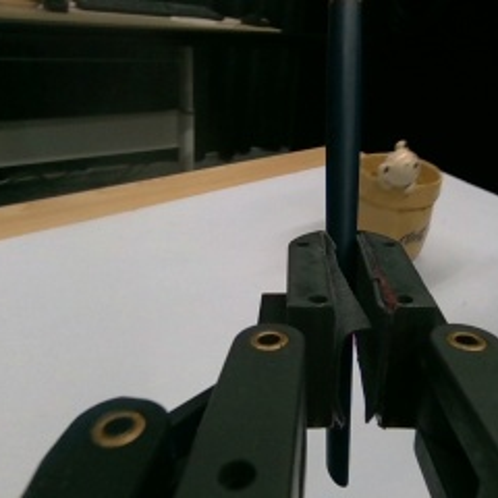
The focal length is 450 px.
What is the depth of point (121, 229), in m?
0.387
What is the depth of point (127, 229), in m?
0.388
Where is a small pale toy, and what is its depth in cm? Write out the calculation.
Location: (399, 169)
Endpoints: (398, 144), (398, 187)
Size in the image = 187 - 144 = 43 px
Real size ≈ 3.3 cm
Distance from the camera = focal length * real size / size in the image = 450 * 3.3 / 43 = 34.5 cm
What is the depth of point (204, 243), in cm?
38.2
